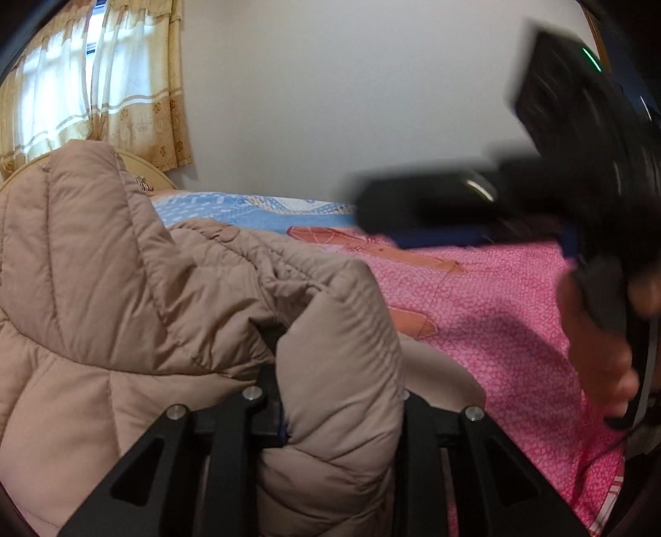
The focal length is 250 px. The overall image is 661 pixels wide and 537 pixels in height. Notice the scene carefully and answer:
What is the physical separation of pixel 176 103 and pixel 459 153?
1.78 meters

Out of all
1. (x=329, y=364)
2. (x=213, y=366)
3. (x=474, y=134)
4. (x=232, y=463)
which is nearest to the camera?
(x=232, y=463)

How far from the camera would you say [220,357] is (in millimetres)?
101

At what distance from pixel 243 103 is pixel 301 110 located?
540 millimetres

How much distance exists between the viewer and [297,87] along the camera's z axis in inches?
46.57

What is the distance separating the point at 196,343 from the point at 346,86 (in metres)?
1.43

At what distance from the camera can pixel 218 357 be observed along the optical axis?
0.10 meters

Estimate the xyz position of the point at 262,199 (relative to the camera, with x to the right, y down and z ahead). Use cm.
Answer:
(-16.6, -22.6, 65.8)

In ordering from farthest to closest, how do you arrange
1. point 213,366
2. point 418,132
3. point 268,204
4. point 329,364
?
point 418,132 > point 268,204 > point 213,366 > point 329,364

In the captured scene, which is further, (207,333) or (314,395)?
(207,333)

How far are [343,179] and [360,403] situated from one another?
4.919 ft

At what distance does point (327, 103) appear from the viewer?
1.16 m

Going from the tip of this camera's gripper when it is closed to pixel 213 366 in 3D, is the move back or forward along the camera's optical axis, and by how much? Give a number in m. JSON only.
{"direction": "back", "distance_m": 0.030}

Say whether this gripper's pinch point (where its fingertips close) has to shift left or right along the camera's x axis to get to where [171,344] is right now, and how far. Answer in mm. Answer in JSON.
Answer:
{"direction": "left", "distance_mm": 69}

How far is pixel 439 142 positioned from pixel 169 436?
4.372 feet

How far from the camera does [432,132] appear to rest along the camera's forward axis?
3.234 ft

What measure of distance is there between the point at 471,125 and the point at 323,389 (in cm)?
129.3

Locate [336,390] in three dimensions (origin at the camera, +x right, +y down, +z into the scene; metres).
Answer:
(0.004, 0.031, 0.068)

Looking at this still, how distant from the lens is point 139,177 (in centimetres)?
118.1

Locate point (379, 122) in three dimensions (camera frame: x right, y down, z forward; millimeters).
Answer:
(286, -814, 1096)

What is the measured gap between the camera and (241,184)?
74.88 inches

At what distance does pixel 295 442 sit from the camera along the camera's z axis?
0.07 meters

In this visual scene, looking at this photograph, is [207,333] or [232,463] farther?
[207,333]

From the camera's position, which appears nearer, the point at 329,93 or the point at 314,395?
the point at 314,395

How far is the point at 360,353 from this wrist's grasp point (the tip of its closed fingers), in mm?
61

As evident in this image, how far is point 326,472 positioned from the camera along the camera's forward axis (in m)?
0.06

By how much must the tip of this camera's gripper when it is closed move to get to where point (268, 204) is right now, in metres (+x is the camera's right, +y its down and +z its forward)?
(-0.137, -0.229, 0.478)
